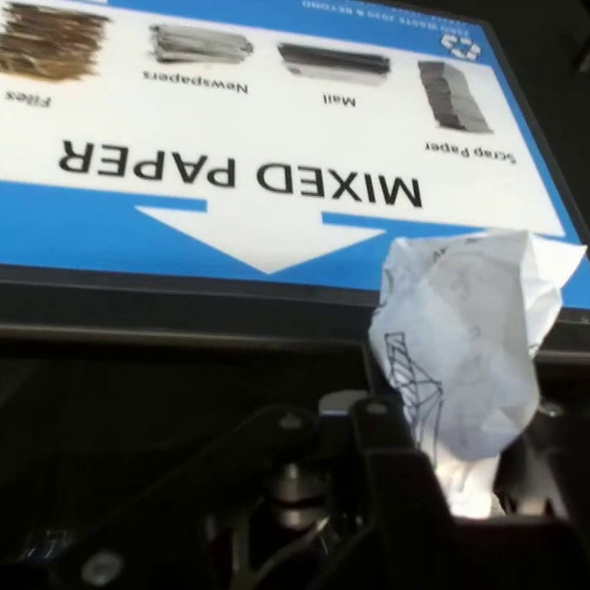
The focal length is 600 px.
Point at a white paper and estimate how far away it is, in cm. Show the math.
Location: (468, 310)
Edge pixels: (369, 333), (537, 385)
Size in the image = sqrt((537 - 369)^2 + (385 - 333)^2) = 176 px
True size: about 4.1 cm
Distance = focal length * true size / size in the image = 600 * 4.1 / 176 = 14.0 cm
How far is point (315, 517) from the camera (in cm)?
12.1
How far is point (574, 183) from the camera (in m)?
0.286
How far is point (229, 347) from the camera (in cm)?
19.8
